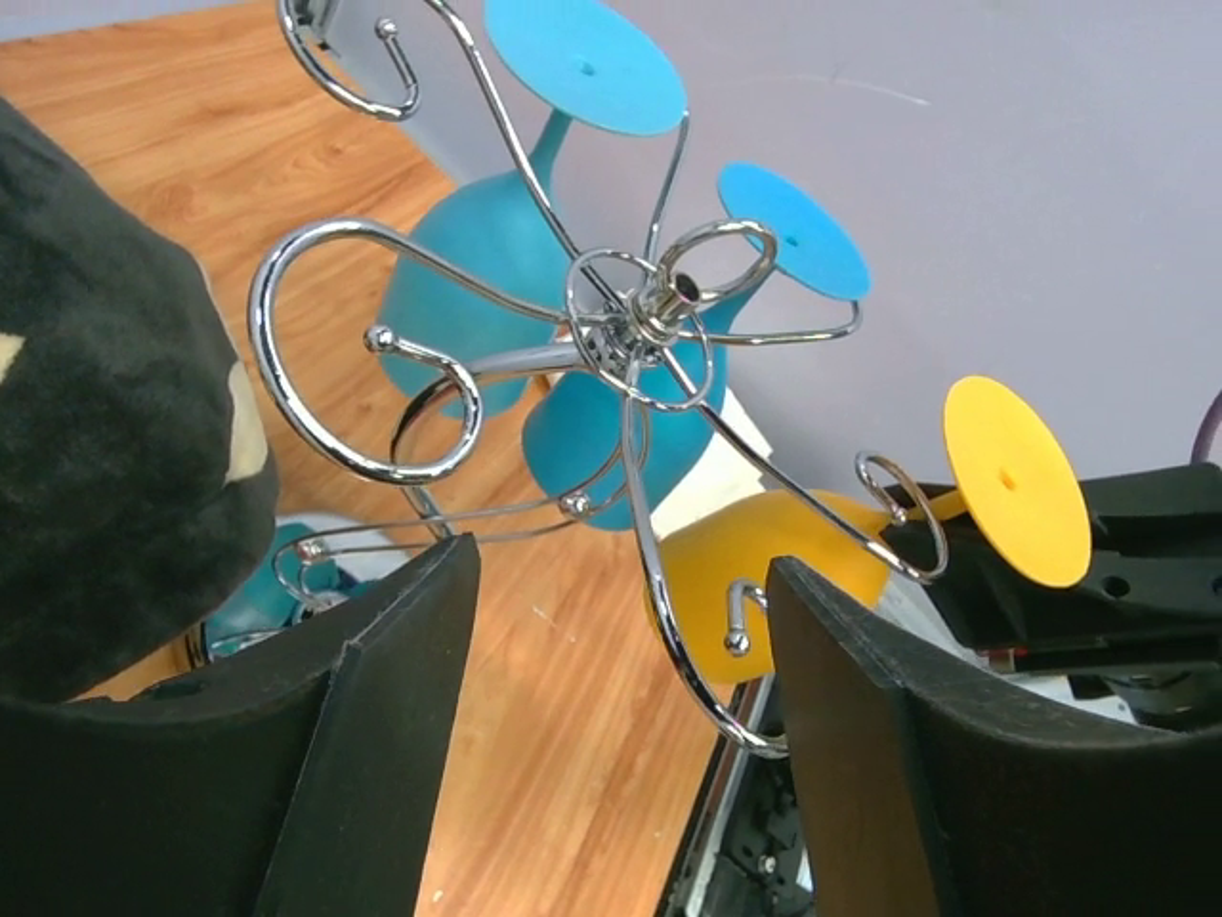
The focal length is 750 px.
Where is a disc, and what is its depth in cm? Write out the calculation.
Position in the image: (1016, 478)
Edges: (965, 379), (1068, 586)
Apparent size = sqrt((1068 - 965)^2 + (586 - 379)^2) = 231 px
Actual size: about 7.4 cm
Depth = focal length * actual size / apparent size = 750 * 7.4 / 231 = 24.0 cm
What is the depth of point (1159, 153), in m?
0.531
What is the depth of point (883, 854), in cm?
7.5
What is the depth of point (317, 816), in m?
0.071
